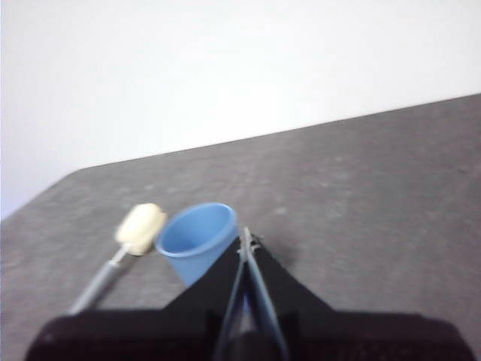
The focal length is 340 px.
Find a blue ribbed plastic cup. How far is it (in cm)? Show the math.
Pixel: (192, 240)
Opposite edges: (170, 263), (227, 206)
Size in pixels = sqrt((227 - 170)^2 + (263 - 206)^2) = 81 px
Physical size: about 8.3 cm
Distance = focal length * physical size / size in pixels = 340 * 8.3 / 81 = 34.8 cm
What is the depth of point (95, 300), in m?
0.466
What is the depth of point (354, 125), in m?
0.698
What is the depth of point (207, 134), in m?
0.857
